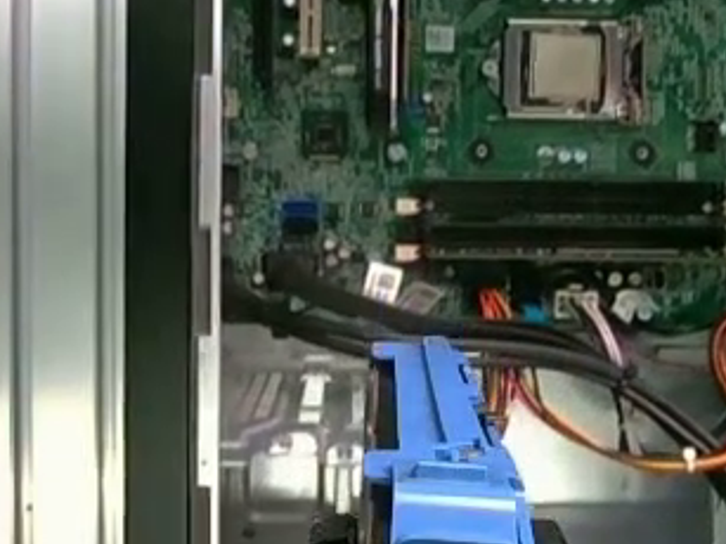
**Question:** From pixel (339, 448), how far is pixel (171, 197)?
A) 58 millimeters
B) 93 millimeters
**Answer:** B

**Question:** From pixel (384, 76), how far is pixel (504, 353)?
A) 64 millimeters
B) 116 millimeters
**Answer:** B

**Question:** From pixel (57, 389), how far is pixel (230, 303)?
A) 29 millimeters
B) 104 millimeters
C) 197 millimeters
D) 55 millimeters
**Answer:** B

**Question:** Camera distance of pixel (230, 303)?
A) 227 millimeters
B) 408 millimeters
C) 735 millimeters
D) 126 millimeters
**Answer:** B

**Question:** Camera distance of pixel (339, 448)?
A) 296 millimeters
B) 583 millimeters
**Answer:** A

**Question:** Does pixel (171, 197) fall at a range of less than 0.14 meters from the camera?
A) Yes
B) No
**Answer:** B

